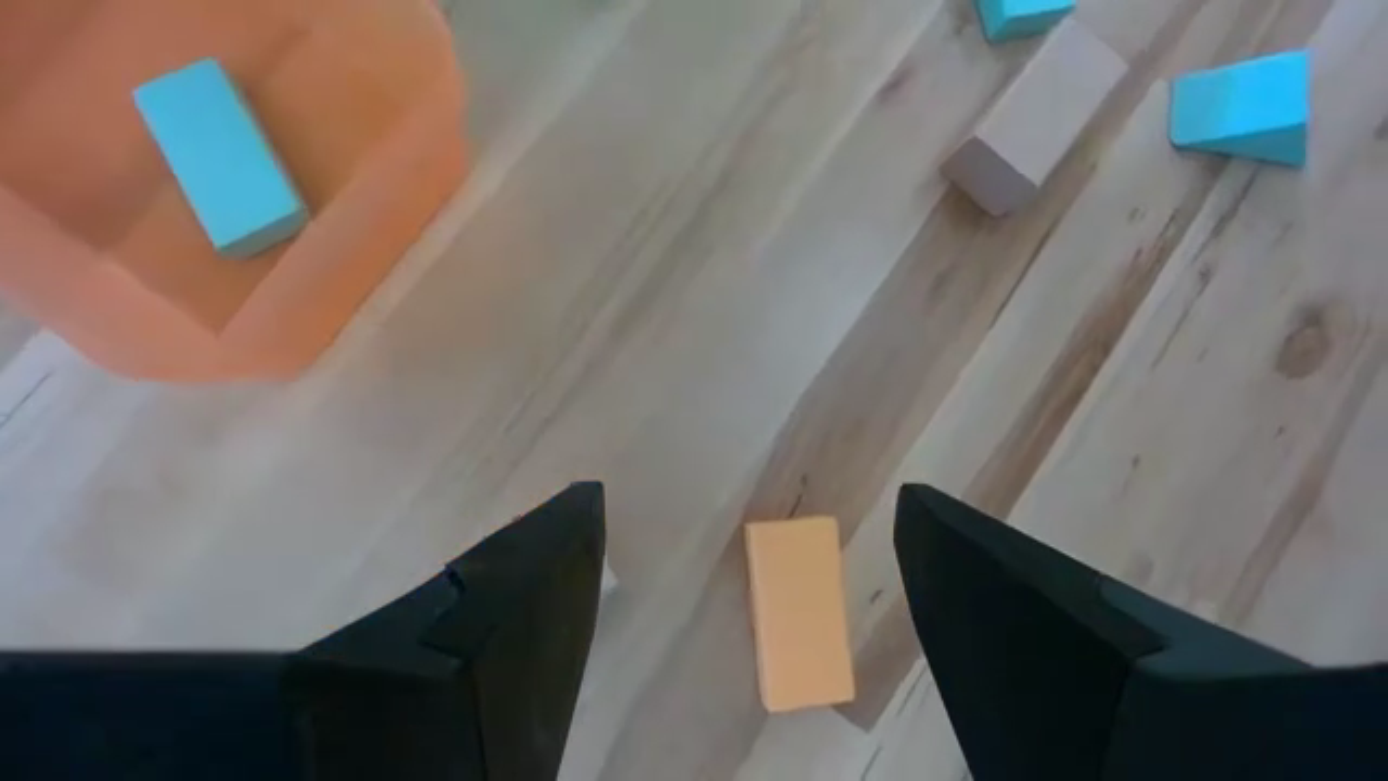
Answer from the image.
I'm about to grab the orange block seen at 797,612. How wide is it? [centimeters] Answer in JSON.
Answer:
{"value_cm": 3.2}
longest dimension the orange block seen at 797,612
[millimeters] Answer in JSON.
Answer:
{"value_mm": 61}
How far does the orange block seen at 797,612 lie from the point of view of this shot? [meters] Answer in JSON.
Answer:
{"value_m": 0.232}
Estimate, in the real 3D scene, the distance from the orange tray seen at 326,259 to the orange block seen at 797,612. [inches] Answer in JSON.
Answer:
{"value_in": 7.0}
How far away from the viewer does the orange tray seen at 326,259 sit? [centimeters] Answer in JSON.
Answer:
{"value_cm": 19.5}
